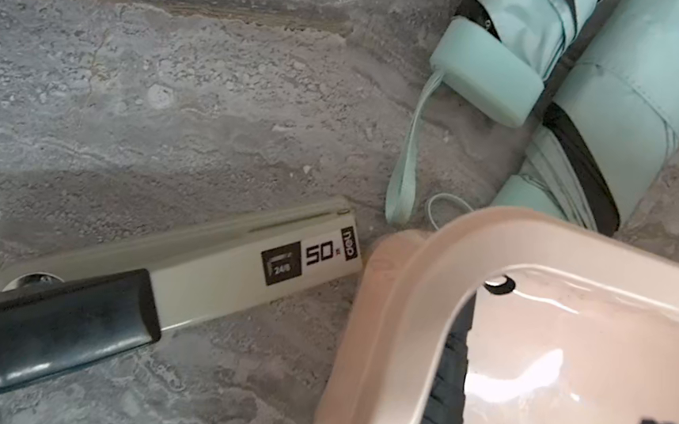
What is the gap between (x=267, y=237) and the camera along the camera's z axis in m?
0.22

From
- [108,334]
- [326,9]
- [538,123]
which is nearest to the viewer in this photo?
[108,334]

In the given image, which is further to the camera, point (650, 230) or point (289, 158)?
point (650, 230)

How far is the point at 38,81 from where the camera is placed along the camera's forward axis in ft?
0.78

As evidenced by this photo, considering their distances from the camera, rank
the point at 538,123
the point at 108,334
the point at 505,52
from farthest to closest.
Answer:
the point at 538,123 > the point at 505,52 > the point at 108,334

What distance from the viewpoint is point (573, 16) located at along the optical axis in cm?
23.3

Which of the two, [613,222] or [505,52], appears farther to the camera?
[613,222]

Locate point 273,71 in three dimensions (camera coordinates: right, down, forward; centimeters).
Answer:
(-2.9, -6.2, 24.9)

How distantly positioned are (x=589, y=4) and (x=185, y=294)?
214 mm

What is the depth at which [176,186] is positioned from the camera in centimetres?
25.0

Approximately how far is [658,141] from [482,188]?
3.58 inches

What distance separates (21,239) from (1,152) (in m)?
0.03

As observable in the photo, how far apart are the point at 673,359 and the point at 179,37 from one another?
308 mm

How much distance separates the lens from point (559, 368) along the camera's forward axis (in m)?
0.28

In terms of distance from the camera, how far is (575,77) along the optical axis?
0.792 feet

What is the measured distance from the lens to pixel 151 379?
0.851 feet

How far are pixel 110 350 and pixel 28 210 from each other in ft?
0.26

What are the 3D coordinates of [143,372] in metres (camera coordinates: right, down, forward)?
(-0.083, 0.063, 0.258)

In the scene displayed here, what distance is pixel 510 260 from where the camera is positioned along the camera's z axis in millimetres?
125

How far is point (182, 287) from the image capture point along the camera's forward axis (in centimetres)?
20.8

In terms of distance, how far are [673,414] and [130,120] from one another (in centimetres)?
32.4

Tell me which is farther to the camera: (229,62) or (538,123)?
(538,123)

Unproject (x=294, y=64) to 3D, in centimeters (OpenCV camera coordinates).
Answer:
(-2.0, -6.5, 24.9)
